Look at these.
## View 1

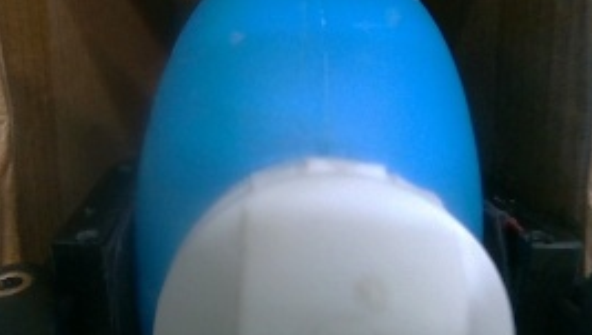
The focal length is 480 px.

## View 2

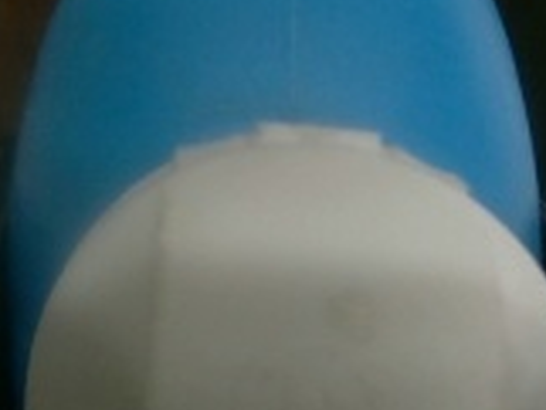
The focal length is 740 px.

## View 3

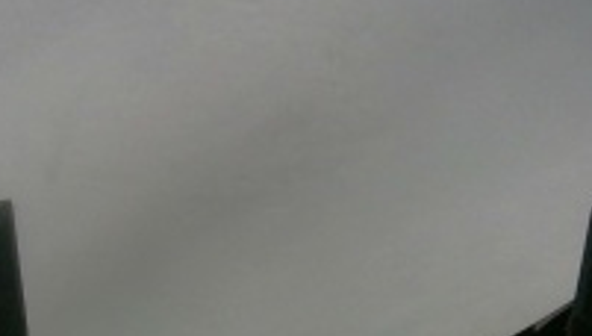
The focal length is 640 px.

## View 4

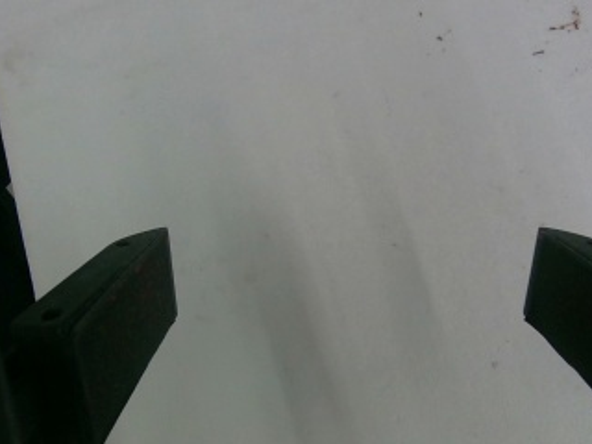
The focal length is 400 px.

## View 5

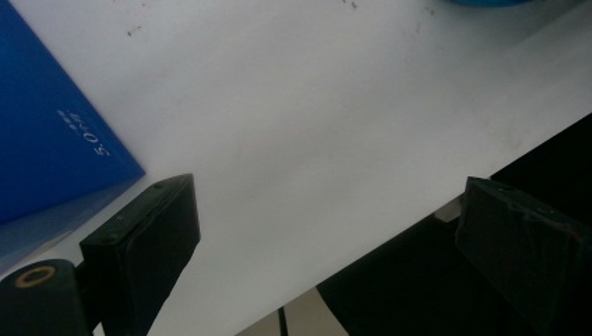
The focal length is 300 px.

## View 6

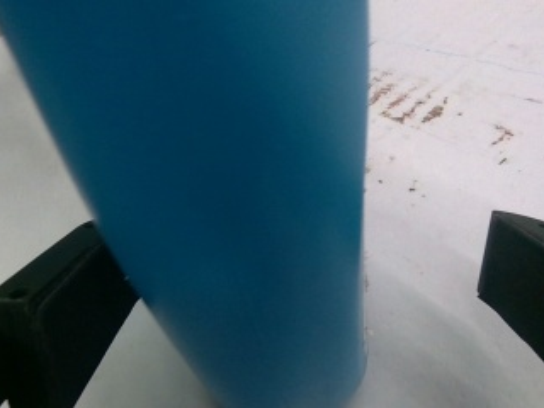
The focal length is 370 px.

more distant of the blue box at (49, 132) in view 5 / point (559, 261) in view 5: the blue box at (49, 132) in view 5
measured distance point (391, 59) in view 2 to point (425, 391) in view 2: 3.3cm
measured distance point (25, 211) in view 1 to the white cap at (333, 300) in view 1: 4.6cm
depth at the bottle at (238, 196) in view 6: 4.4cm
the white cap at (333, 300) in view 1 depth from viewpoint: 5.8cm
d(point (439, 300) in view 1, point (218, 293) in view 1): 2.7cm
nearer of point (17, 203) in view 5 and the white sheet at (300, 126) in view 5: point (17, 203) in view 5
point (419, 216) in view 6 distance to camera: 14.1cm
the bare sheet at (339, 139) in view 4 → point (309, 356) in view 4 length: 8.6cm
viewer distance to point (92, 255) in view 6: 7.1cm
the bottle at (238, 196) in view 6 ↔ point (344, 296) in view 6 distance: 3.0cm
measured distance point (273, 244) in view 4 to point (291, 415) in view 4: 6.5cm
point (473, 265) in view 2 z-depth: 6.2cm
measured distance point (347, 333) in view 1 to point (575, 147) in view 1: 4.9cm
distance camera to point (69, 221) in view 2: 7.4cm
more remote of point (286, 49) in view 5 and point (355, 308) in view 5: point (355, 308) in view 5
